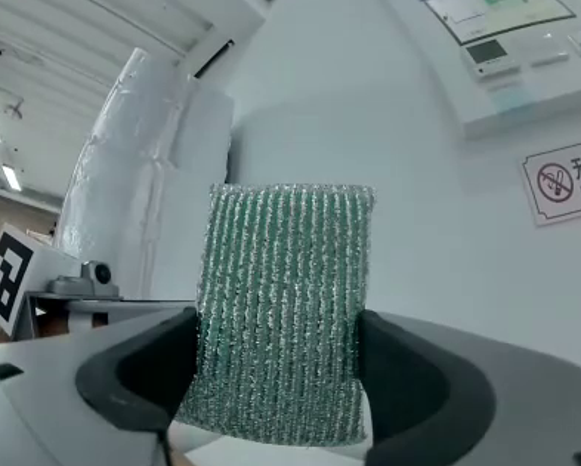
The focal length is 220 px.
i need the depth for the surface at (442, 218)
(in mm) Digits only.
339
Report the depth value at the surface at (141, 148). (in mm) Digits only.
424
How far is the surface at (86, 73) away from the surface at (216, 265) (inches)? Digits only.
96.1
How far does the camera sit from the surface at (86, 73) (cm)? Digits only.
116.7
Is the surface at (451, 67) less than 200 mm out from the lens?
no
